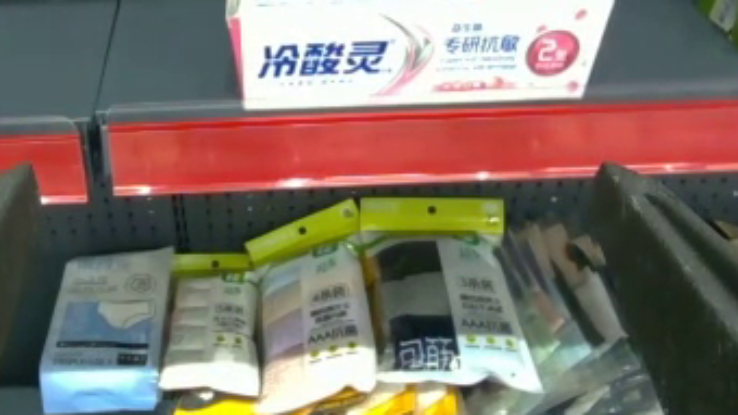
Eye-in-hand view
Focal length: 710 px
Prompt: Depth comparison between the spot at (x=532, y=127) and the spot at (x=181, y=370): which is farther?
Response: The spot at (x=181, y=370), by depth.

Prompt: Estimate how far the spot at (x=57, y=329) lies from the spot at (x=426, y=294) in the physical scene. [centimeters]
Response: Best guess: 38.1 cm.

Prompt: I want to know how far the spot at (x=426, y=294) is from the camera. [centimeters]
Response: Roughly 72.5 cm.

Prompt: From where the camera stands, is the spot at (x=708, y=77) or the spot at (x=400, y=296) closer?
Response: The spot at (x=708, y=77), it seems.

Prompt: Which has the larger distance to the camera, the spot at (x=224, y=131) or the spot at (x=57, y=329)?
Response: Looks like the spot at (x=57, y=329).

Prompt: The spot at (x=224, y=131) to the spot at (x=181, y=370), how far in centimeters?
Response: Around 40.4 cm, point to point.

